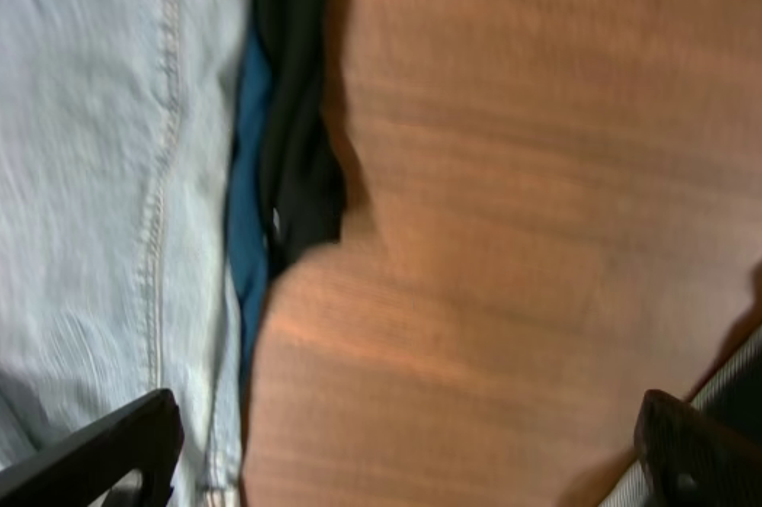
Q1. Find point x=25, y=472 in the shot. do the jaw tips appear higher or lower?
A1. higher

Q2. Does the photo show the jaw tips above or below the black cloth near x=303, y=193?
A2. below

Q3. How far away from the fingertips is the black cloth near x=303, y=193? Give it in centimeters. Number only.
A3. 14.2

